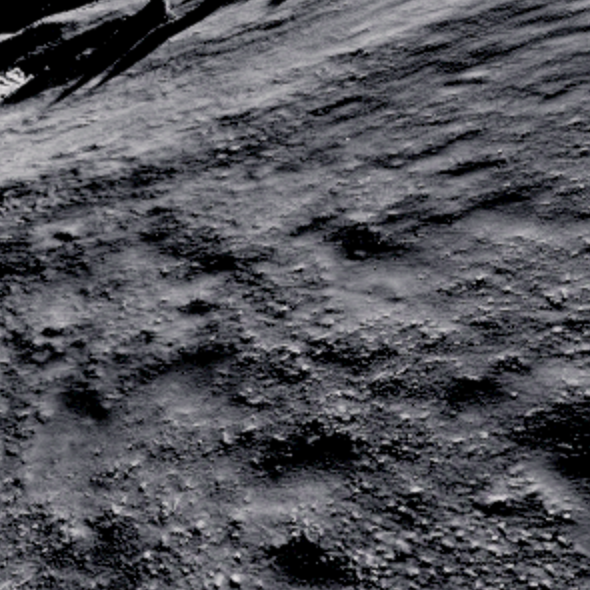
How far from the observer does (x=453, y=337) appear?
22.1ft

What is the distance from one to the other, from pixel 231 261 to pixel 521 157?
4125mm

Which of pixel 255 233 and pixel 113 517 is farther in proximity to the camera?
pixel 255 233

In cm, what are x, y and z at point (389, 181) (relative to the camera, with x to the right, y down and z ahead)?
(134, -175, 987)

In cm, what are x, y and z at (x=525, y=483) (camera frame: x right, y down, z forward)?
(157, 128, 535)

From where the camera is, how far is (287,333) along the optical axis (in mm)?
7683

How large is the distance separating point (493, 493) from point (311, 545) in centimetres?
141

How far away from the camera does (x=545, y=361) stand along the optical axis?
20.1ft

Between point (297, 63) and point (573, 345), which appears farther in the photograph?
point (297, 63)

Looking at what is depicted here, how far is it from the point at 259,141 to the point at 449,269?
720 cm

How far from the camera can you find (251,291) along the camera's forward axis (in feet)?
28.6

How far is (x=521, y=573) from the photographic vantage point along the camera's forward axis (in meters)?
4.88

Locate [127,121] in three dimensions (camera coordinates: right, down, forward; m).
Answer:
(-5.65, -5.90, 20.50)

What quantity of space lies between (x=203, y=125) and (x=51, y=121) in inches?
513

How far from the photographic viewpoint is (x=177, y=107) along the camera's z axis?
1972 cm

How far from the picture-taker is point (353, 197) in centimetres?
990

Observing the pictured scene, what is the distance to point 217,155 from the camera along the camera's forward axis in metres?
13.9

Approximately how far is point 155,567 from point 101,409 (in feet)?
8.06

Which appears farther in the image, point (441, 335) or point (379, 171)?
point (379, 171)

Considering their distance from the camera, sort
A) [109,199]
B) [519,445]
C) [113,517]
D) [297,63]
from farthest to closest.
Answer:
[297,63] → [109,199] → [113,517] → [519,445]

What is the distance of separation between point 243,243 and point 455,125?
3847 millimetres

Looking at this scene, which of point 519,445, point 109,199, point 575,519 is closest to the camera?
point 575,519

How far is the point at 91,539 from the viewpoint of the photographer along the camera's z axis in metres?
6.36
